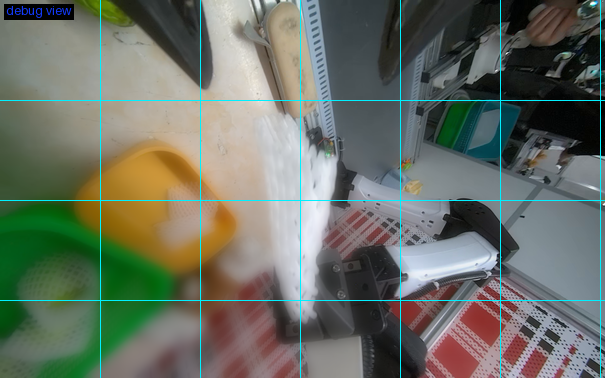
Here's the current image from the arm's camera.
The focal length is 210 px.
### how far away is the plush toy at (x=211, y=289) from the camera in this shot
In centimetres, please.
about 47.8 centimeters

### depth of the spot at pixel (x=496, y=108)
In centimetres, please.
about 108.6 centimeters

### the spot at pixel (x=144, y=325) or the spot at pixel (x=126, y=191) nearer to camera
the spot at pixel (x=126, y=191)

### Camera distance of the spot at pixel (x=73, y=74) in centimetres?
about 27.1 centimeters

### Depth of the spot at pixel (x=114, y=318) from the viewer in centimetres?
about 39.9 centimeters

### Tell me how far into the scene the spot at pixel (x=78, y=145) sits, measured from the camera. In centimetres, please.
about 30.4 centimeters

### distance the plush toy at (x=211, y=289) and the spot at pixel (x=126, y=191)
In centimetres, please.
about 25.4 centimeters

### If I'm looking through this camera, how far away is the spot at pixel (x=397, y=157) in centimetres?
about 85.8 centimeters

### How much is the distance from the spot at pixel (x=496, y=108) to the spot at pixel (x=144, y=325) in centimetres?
about 162.8 centimeters

